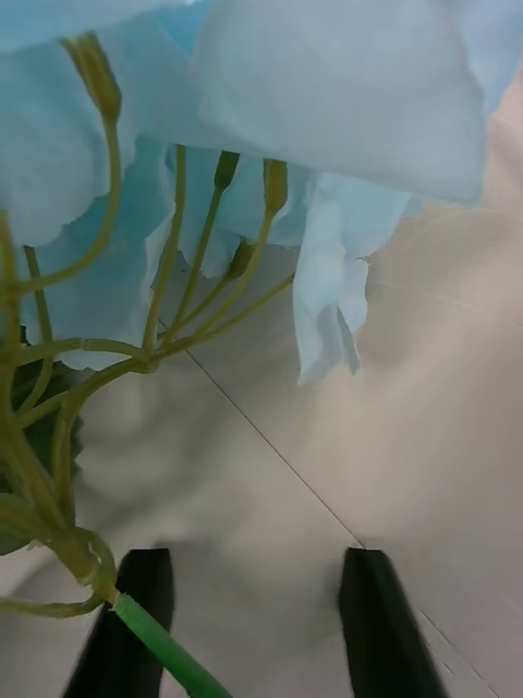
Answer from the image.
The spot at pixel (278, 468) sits 102 millimeters from the camera.
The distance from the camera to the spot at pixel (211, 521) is 102 millimeters.
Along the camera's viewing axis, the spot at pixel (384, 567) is 89 millimeters out.
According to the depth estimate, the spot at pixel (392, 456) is 102 millimeters from the camera.
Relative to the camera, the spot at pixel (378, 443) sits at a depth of 102 millimeters.
